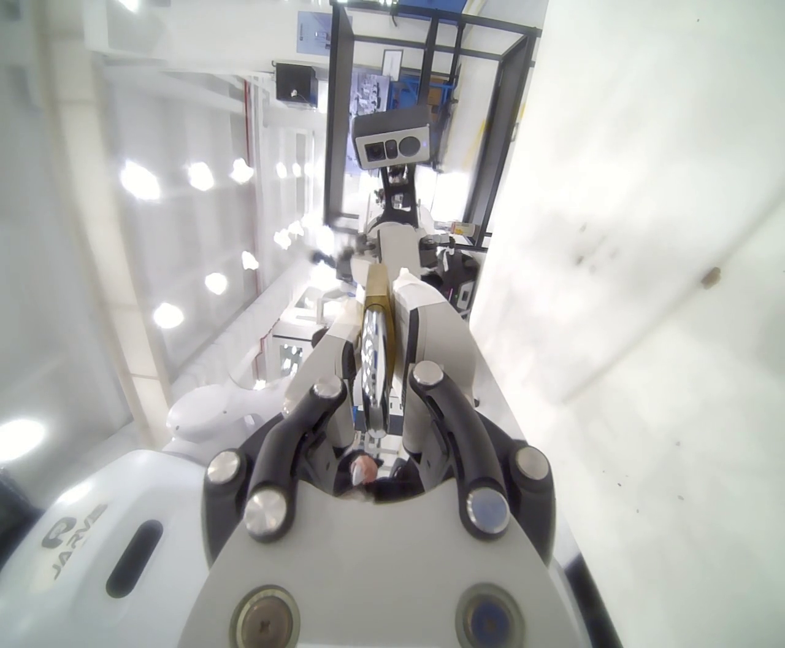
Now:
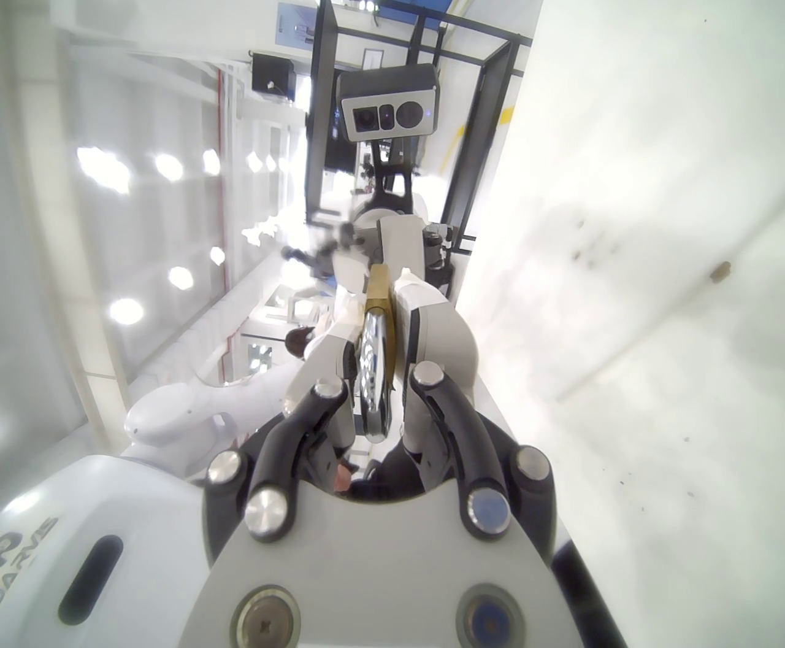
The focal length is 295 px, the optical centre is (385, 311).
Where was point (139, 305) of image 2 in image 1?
[179, 309]
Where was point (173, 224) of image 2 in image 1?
[208, 233]
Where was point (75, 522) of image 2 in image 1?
[121, 508]
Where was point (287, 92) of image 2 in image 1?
[310, 99]
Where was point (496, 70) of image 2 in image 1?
[514, 64]
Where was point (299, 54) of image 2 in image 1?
[320, 60]
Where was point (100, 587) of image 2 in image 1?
[141, 565]
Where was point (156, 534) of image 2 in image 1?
[191, 519]
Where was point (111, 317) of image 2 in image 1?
[154, 322]
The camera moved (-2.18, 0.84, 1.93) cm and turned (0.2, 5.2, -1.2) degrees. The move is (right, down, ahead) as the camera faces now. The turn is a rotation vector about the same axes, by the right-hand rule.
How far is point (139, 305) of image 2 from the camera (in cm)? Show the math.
In image 1: (179, 309)
Lens distortion: small
With the camera's turn undone = (179, 309) rotated by (-0.2, -5.2, 1.2) degrees = (136, 305)
Shift in x = 136 - 139 = -3 px, too small to triangulate
Estimated depth ≈ 369.2 cm
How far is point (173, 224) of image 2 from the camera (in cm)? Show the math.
In image 1: (208, 233)
Lens distortion: small
With the camera's turn undone = (208, 233) rotated by (-0.2, -5.2, 1.2) degrees = (171, 225)
Shift in x = 171 - 173 = -2 px, too small to triangulate
Estimated depth ≈ 414.2 cm
